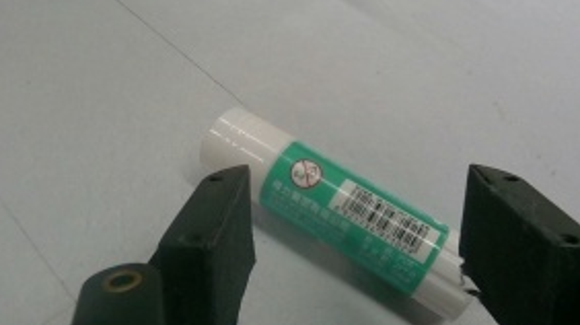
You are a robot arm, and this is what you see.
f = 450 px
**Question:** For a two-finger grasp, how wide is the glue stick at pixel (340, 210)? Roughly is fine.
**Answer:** My estimate is 2 cm.

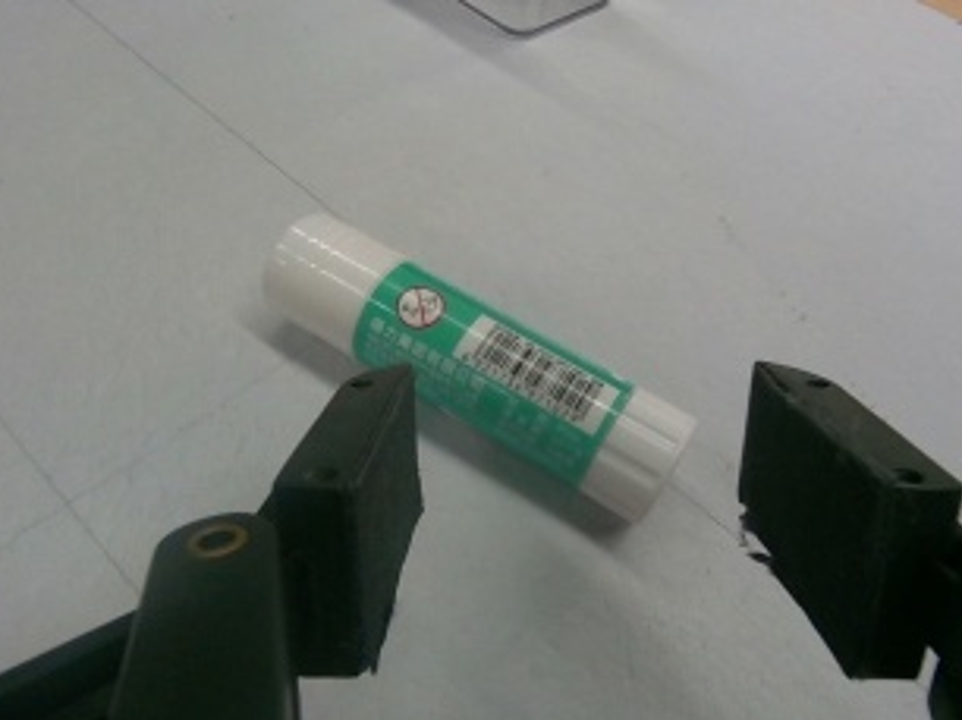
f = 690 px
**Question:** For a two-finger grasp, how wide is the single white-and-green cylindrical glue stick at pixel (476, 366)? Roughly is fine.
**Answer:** My estimate is 2 cm.

